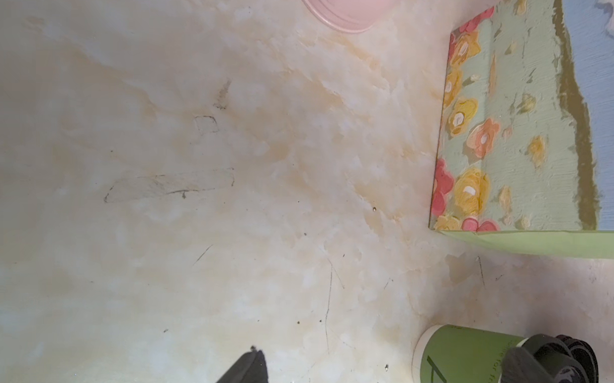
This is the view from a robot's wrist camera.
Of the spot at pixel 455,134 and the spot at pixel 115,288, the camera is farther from the spot at pixel 455,134.
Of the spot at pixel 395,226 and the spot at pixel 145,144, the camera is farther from the spot at pixel 395,226.
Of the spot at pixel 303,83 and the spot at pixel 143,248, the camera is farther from the spot at pixel 303,83.
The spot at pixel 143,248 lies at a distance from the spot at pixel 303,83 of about fifteen centimetres.
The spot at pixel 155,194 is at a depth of twenty-three centimetres.
